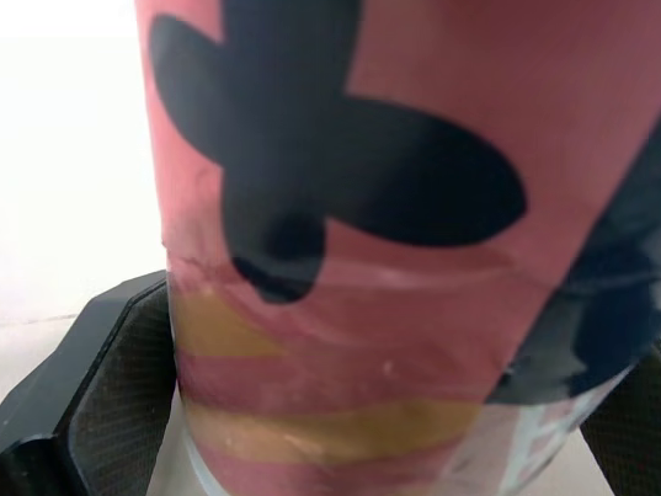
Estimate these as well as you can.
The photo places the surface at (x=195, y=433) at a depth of 7.6 centimeters.
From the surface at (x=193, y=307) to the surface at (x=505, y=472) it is 4.7 centimeters.
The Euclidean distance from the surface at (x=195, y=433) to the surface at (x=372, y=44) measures 6.3 centimeters.
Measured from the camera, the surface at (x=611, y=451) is 7.2 centimeters away.
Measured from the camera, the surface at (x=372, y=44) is 4.0 centimeters away.
